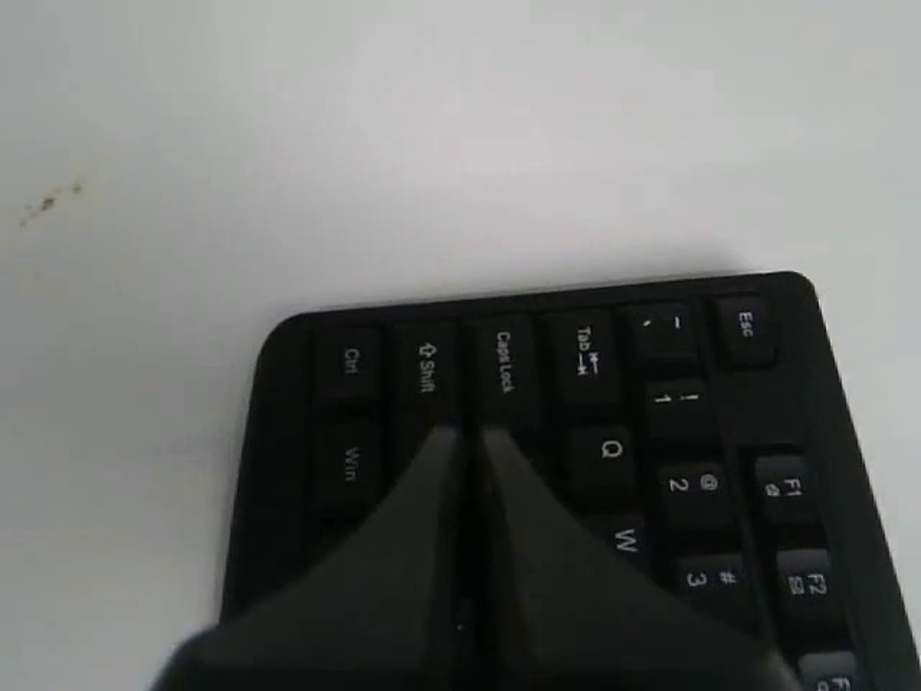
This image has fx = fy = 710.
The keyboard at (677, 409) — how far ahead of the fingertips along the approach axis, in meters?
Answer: Something like 0.043 meters.
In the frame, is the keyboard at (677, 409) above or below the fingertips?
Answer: In the frame, the keyboard at (677, 409) is above the fingertips.
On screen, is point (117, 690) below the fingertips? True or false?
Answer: True.
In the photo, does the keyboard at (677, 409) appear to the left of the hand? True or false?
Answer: false
